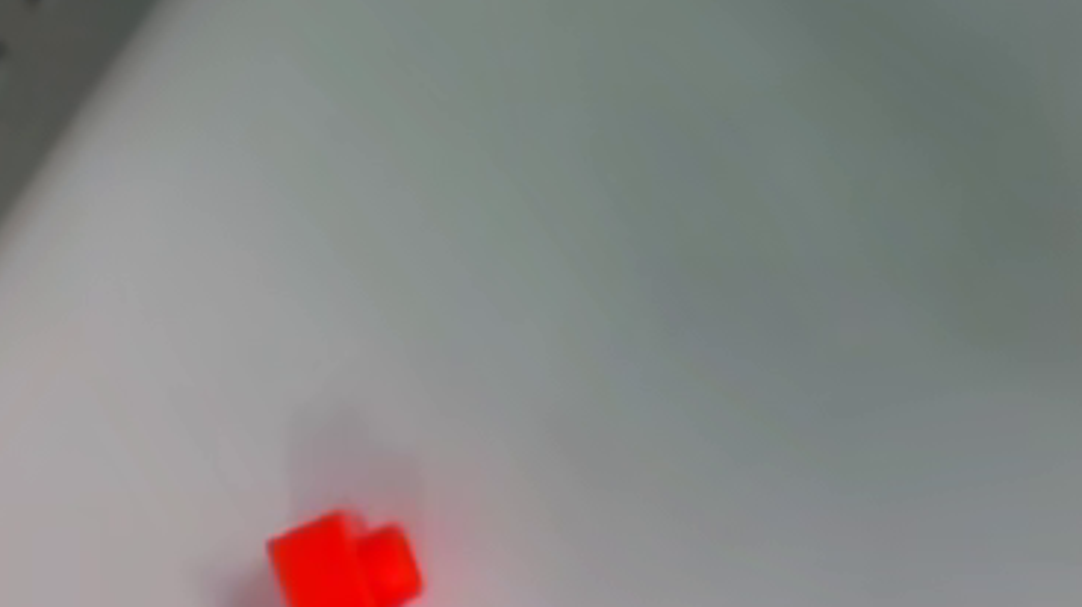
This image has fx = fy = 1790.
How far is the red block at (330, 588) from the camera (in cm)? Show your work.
Real span ~ 1.6 cm
Opposite edges: (286, 606), (412, 556)
Span in the image = sqrt((412 - 286)**2 + (606 - 556)**2) = 136 px
Distance = focal length * real span / span in the image = 1790 * 1.6 / 136 = 21.1 cm
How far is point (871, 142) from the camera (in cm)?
23.3
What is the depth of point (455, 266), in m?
0.232
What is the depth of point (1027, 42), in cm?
23.6
